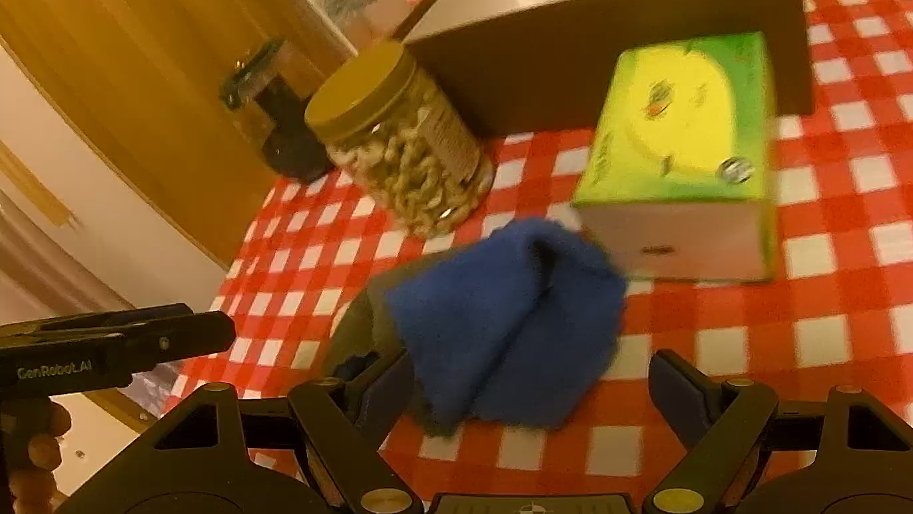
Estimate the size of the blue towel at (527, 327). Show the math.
Physical size ≈ 13.7 cm
Edges: (423, 385), (620, 276)
Size in the image = sqrt((620 - 423)^2 + (385 - 276)^2) = 225 px
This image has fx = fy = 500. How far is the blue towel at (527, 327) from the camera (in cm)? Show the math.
Distance from the camera = focal length * physical size / size in the image = 500 * 13.7 / 225 = 30.4 cm
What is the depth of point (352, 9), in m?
0.619
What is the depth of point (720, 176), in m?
0.214
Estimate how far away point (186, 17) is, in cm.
49.4
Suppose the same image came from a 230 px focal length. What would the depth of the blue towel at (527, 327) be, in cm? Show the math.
Distance from the camera = focal length * physical size / size in the image = 230 * 13.7 / 225 = 14.0 cm
